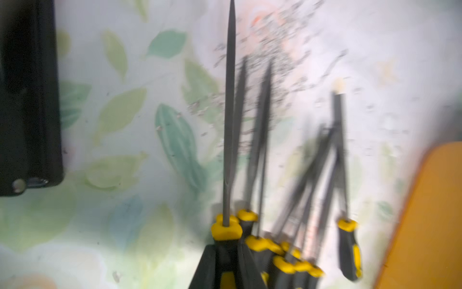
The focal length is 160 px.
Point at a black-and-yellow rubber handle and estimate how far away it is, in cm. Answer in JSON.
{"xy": [349, 253], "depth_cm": 16.1}
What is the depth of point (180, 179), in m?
0.117
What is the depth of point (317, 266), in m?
0.159
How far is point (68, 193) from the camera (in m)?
0.100
